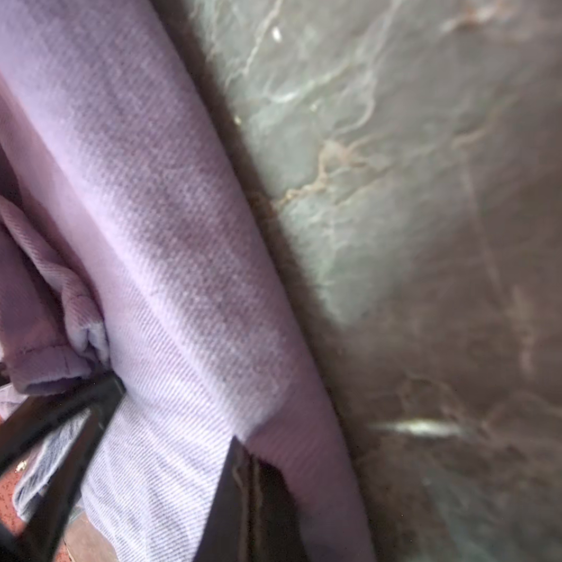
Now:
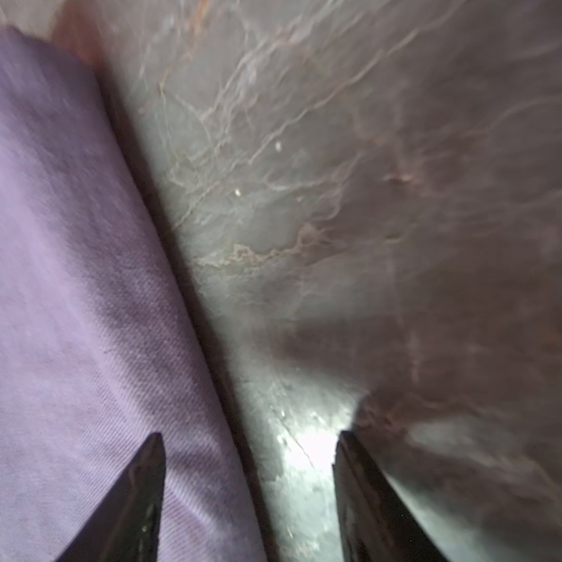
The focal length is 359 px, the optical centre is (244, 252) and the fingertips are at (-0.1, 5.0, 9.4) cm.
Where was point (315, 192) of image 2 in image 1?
[336, 89]
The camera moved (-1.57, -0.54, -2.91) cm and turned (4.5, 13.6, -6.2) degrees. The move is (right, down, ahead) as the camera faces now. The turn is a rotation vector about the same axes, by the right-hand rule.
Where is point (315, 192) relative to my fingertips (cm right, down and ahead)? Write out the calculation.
Match in image 1: (336, 89)
Lens distortion: small
Corrected for the turn = (336, 89) rotated by (-4.5, -13.6, 6.2) degrees = (262, 133)
Parallax in y = 133 − 192 = -59 px
Pixels from centre = 133 − 252 = -119 px
Depth = (focal length × move down − pixels from centre × move ahead) / parallax = (359 × (-0.54) − (-119) × (-2.91)) / (-59) = (-193.86 − 346.29) / (-59) = -540.15 / (-59) = 9.2 cm
Right of the camera = (x − centre x) × depth / focal length = (315 − 244) × 9.2 / 359 = 1.8 cm
Down from the camera = (y − centre y) × depth / focal length = (192 − 252) × 9.2 / 359 = -1.5 cm
Offset = (right, down, depth) − fingertips = (1.8, -1.5, 9.2) − (-0.1, 5.0, 9.4) = (1.9, -6.5, -0.2) cm
Between the fingers? no
